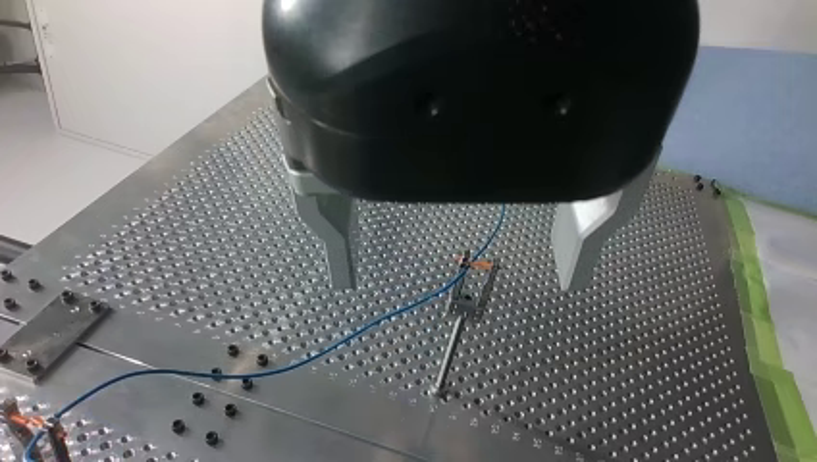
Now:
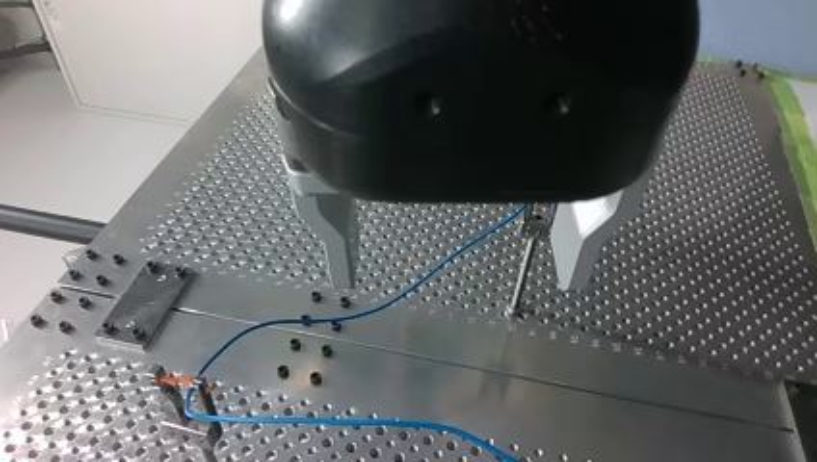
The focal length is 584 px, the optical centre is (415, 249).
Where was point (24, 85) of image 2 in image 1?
[7, 102]
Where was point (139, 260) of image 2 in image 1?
[56, 288]
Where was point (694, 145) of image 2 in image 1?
[644, 248]
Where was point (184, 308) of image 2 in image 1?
[89, 345]
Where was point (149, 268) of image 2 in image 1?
[63, 298]
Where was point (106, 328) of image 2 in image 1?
[1, 354]
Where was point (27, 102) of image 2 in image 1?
[7, 119]
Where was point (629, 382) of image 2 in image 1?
out of view
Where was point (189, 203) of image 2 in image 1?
[125, 236]
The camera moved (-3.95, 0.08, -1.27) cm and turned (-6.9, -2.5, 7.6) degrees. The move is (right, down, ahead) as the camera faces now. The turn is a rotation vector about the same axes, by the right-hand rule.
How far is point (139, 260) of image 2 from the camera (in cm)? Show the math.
Match in image 1: (56, 288)
Lens distortion: small
Without the rotation = (56, 288) rotated by (6.9, 2.5, -7.6) degrees = (95, 262)
Parallax in x = 95 - 139 = -44 px
Pixels from centre = 95 - 415 = -320 px
Depth = (focal length * move right - pixels from centre * move ahead) / parallax = (584 * (-3.95) - (-320) * (-1.27)) / (-44) = (-2306.8 - 406.4) / (-44) = -2713.2 / (-44) = 61.7 cm
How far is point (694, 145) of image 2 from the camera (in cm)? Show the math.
Match in image 1: (644, 248)
Lens distortion: small
Without the rotation = (644, 248) rotated by (6.9, 2.5, -7.6) degrees = (670, 144)
Parallax in x = 670 - 694 = -24 px
Pixels from centre = 670 - 415 = 255 px
Depth = (focal length * move right - pixels from centre * move ahead) / parallax = (584 * (-3.95) - 255 * (-1.27)) / (-24) = (-2306.8 - (-323.85)) / (-24) = -1982.95 / (-24) = 82.6 cm
